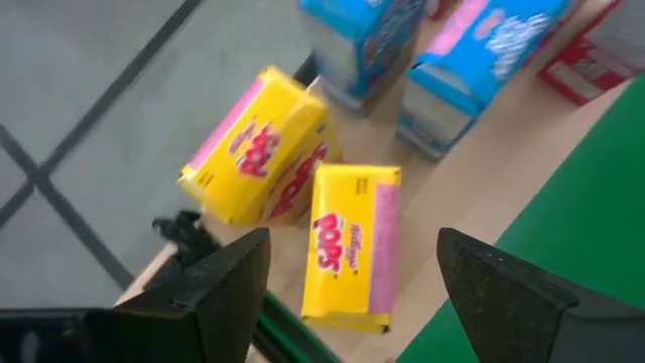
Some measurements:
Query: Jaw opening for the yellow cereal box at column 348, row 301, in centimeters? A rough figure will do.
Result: about 4 cm
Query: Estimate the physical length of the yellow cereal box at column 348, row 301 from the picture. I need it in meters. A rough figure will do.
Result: about 0.07 m
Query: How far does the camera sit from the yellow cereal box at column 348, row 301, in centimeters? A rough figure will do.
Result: about 14 cm
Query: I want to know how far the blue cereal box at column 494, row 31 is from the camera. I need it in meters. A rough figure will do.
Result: about 0.14 m
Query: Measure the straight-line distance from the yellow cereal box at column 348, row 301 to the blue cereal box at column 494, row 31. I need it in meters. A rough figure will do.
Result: about 0.13 m
